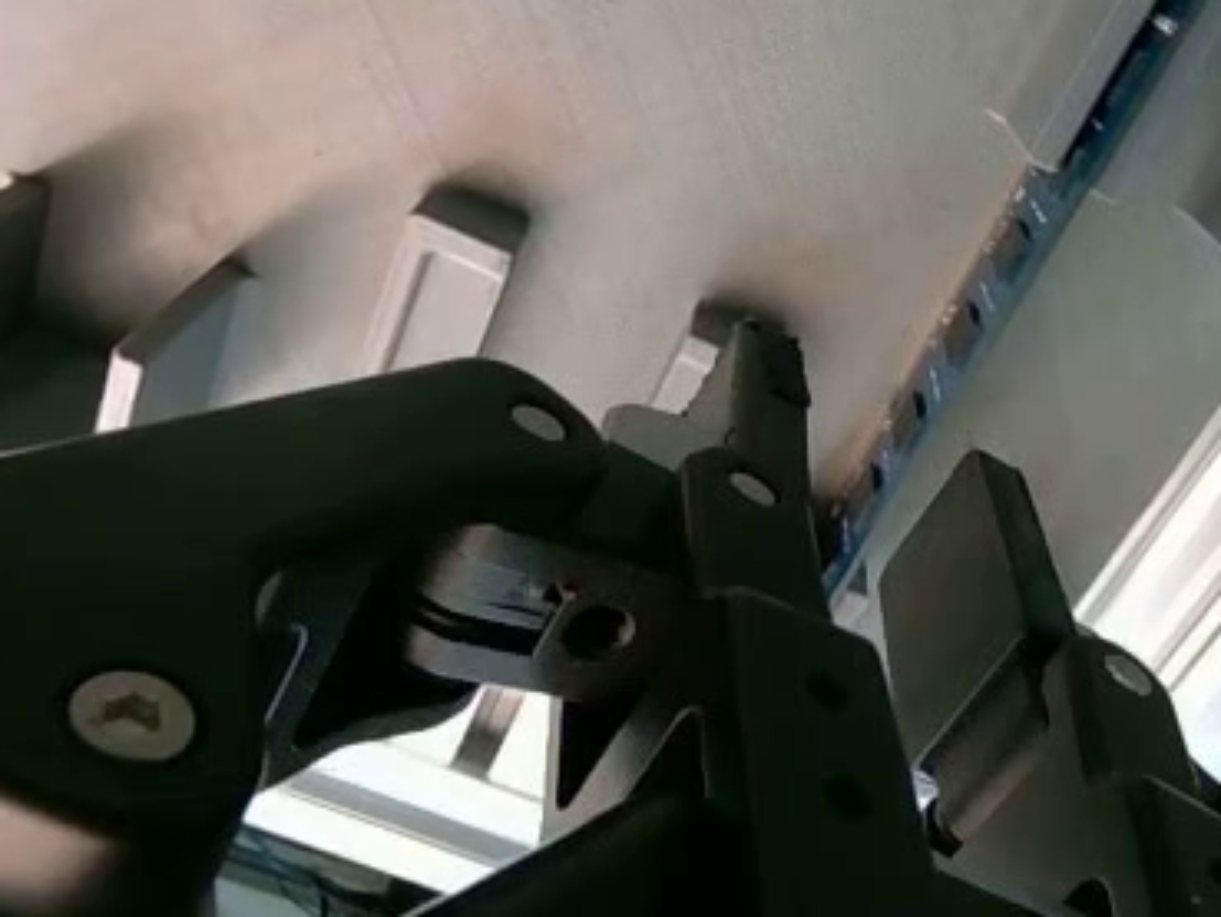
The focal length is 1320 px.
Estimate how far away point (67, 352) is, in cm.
22.7
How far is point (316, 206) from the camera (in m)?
0.214
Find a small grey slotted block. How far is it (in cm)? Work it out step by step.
Position in the image: (454, 259)
Edge pixels: (392, 271), (495, 308)
Size in pixels = √((495 - 392)² + (308 - 271)²) = 109 px
Physical size ≈ 1.7 cm
Depth = focal length · physical size / size in pixels = 1320 · 1.7 / 109 = 20.6 cm
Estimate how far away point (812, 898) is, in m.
0.074
